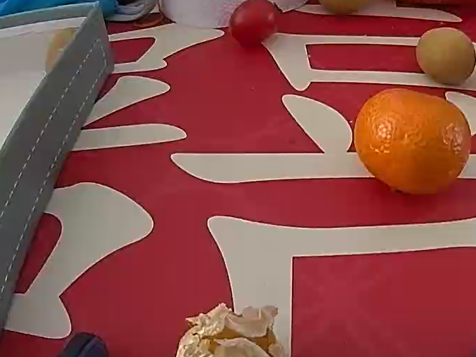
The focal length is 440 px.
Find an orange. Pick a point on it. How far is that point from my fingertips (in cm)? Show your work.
Where the fingertips would meet: at (289, 327), depth ≈ 13.1 cm
Orange: at (413, 138), depth ≈ 12.2 cm
Ahead = object depth - fingertip depth = 12.2 - 13.1 = -0.9 cm
Right of the fingertips ≈ 3.6 cm
Down from the fingertips ≈ -5.7 cm
Total distance = sqrt(ahead^2 + right^2 + down^2) = sqrt((-0.9)^2 + 3.6^2 + (-5.7)^2) = 6.8 cm
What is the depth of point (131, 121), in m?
0.17
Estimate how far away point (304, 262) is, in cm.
13.1
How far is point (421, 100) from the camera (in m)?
0.13
